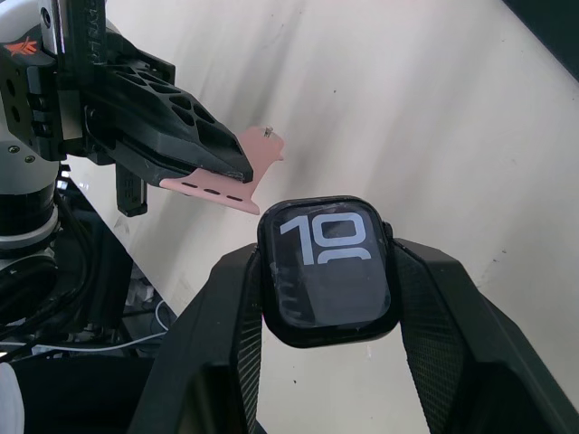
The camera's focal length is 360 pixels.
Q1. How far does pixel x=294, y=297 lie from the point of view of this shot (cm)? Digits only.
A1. 8.8

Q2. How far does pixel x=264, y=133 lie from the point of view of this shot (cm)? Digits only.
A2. 17.7

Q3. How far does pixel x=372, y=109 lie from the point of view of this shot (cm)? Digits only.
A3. 18.9

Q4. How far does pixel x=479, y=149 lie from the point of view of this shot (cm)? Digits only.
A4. 14.8

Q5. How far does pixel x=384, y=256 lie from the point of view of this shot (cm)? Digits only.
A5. 9.3

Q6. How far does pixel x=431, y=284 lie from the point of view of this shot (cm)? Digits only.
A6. 7.1

